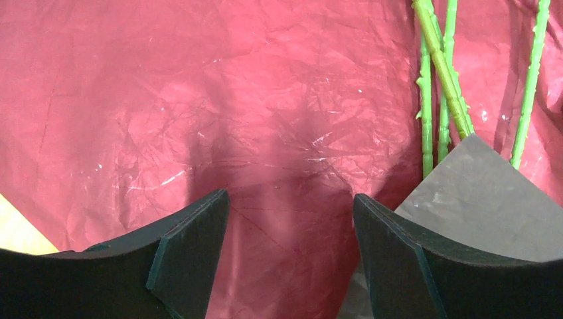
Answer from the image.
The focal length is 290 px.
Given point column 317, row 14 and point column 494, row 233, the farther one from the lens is point column 317, row 14.
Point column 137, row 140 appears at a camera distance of 15 centimeters.
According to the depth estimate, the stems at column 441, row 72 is 15 centimeters from the camera.
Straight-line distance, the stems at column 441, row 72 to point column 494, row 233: 9 centimeters.
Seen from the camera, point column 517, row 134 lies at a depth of 16 centimeters.
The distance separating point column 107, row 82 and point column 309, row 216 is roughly 13 centimeters.
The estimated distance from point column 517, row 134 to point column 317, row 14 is 13 centimeters.
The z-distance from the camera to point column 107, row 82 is 15 centimeters.
